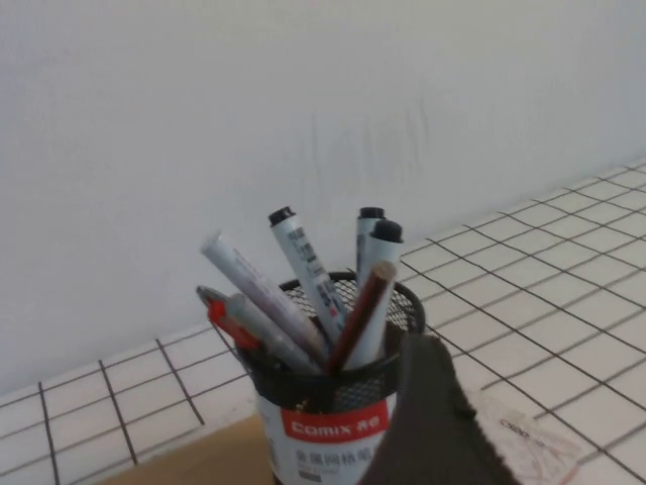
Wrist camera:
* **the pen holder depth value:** 11 inches
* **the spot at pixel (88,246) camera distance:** 20 inches
